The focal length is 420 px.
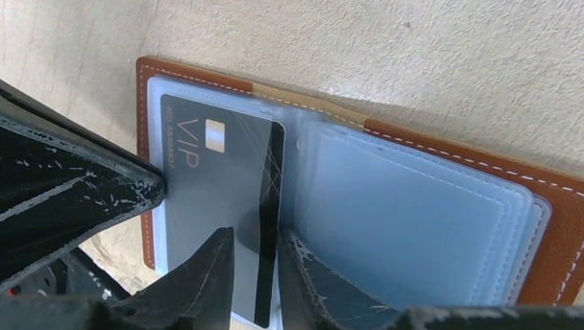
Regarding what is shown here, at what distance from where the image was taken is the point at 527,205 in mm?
103

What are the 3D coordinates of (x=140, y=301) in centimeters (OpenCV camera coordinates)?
(-2.9, 2.6, 7.6)

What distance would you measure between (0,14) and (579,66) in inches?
10.30

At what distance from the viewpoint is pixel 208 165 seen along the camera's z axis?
0.151 metres

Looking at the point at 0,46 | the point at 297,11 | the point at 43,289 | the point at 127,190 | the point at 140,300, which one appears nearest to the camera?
the point at 140,300

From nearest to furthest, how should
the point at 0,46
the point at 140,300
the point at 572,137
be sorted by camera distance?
1. the point at 140,300
2. the point at 572,137
3. the point at 0,46

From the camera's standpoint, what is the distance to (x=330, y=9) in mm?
120

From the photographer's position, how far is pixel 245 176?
144mm

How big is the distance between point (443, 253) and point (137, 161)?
0.352 ft

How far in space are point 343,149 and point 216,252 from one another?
0.155 feet

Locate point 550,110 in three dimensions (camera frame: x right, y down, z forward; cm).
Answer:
(5.9, -1.3, 10.1)

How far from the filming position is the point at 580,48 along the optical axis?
0.309 ft

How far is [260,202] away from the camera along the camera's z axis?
145 millimetres

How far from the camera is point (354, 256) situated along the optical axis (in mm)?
134

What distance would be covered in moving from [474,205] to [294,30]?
71 mm

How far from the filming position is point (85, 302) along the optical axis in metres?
0.032

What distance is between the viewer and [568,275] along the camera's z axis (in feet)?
0.350

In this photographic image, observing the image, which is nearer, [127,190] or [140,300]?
[140,300]

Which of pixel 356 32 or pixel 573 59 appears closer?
pixel 573 59

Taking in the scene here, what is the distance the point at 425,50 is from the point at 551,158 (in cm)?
4.0

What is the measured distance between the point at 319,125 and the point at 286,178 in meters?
0.022

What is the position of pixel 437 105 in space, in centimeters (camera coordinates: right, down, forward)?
(3.8, -1.6, 11.3)

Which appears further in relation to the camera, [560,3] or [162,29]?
[162,29]
